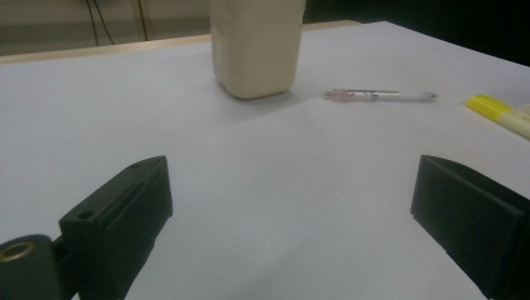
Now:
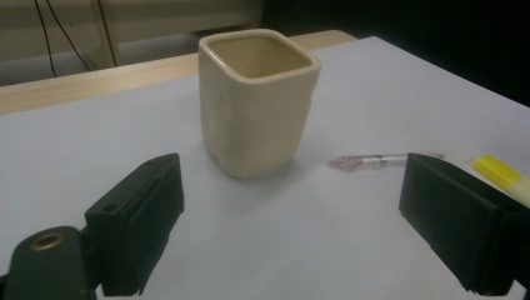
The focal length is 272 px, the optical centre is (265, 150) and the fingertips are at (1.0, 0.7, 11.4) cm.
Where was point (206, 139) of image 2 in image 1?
[217, 72]
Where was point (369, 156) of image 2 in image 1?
[362, 91]
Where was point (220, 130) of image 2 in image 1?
[225, 52]
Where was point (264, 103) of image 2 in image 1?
[258, 19]
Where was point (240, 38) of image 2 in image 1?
out of view
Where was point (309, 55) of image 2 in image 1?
out of view
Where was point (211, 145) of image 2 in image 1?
[219, 74]
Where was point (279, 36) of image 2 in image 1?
out of view
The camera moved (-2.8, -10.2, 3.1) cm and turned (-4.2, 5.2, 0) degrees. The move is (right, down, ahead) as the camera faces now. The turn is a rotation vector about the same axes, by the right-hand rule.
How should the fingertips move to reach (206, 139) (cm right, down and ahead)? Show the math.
In image 1: (217, 72)
Lens distortion: small
Without the rotation = (217, 72) rotated by (4.2, -5.2, 0) degrees = (190, 48)
Shift in y = 48 - 139 = -91 px
Pixels from centre = 48 - 150 = -102 px
Depth = (focal length × move down - pixels from centre × move ahead) / shift = (272 × (-10.2) - (-102) × 3.1) / (-91) = (-2774.4 - (-316.2)) / (-91) = -2458.2 / (-91) = 27.0 cm
Right of the camera = (x - centre x) × depth / focal length = (206 - 265) × 27.0 / 272 = -5.9 cm
Down from the camera = (y - centre y) × depth / focal length = (139 - 150) × 27.0 / 272 = -1.1 cm
Offset = (right, down, depth) - fingertips = (-5.9, -1.1, 27.0) - (1.0, 0.7, 11.4) = (-6.9, -1.8, 15.6) cm
Between the fingers? no
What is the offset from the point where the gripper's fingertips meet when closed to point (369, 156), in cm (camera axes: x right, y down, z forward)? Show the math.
In image 1: (362, 91)
Lens distortion: small
Without the rotation = (362, 91) rotated by (4.2, -5.2, 0) degrees = (336, 72)
Shift in y = 72 - 156 = -84 px
Pixels from centre = 72 - 150 = -78 px
Depth = (focal length × move down - pixels from centre × move ahead) / shift = (272 × (-10.2) - (-78) × 3.1) / (-84) = (-2774.4 - (-241.8)) / (-84) = -2532.6 / (-84) = 30.1 cm
Right of the camera = (x - centre x) × depth / focal length = (369 - 265) × 30.1 / 272 = 11.5 cm
Down from the camera = (y - centre y) × depth / focal length = (156 - 150) × 30.1 / 272 = 0.7 cm
Offset = (right, down, depth) - fingertips = (11.5, 0.7, 30.1) - (1.0, 0.7, 11.4) = (10.5, 0.0, 18.7) cm
Between the fingers? no
